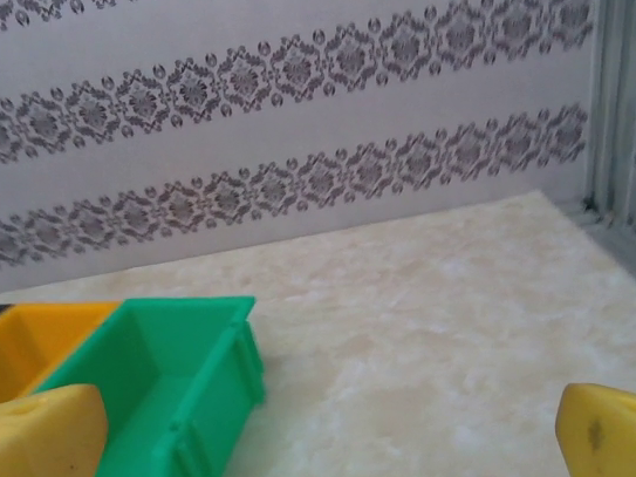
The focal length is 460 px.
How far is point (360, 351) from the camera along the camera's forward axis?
1.297ft

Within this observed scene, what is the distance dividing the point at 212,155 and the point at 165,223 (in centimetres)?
11.2

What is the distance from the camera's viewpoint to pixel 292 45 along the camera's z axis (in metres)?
0.489

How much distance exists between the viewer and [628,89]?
0.477 m

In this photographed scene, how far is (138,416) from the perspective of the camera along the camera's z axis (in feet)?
1.226

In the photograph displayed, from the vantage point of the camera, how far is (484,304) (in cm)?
41.3

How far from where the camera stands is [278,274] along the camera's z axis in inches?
20.79

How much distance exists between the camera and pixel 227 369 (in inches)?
12.36

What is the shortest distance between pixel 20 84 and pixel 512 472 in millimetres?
590

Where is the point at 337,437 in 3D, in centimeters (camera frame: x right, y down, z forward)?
(1.4, 14.0, 32.4)

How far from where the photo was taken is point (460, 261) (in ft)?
1.569

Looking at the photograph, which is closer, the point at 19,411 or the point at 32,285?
the point at 19,411

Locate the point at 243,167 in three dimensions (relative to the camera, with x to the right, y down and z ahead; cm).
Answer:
(-8.9, -8.6, 55.3)

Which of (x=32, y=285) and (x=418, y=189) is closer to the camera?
(x=418, y=189)

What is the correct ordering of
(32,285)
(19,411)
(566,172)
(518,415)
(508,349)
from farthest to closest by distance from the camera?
(32,285)
(566,172)
(508,349)
(518,415)
(19,411)

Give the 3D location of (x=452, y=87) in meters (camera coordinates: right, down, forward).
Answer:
(0.151, -0.169, 0.509)

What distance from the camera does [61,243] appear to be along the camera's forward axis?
601 mm

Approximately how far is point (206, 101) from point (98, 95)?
0.391 feet

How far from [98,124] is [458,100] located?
1.350 ft

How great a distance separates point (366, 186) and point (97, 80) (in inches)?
12.82

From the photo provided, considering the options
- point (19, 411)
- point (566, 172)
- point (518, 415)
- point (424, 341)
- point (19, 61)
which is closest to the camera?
point (19, 411)

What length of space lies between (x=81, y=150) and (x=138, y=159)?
0.066 m

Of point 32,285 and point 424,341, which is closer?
point 424,341
